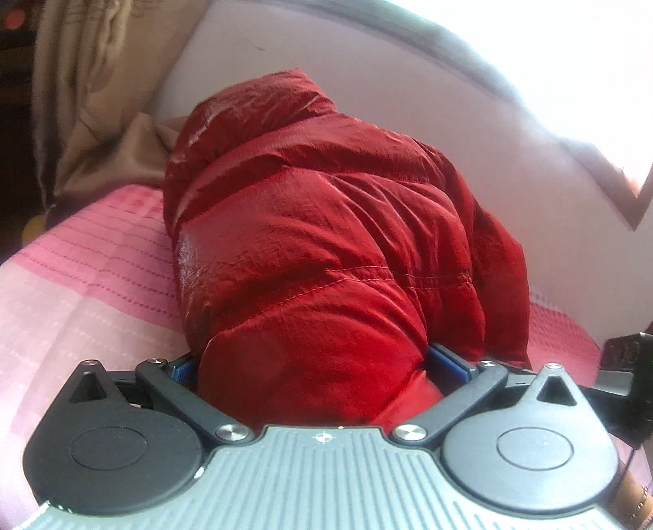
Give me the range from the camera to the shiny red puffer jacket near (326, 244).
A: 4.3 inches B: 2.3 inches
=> A
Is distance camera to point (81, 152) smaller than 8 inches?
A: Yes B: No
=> B
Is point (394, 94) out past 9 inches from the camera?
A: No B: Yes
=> B
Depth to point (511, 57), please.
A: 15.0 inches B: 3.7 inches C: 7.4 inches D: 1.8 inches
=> A
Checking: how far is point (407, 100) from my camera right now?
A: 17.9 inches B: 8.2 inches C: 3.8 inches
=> A
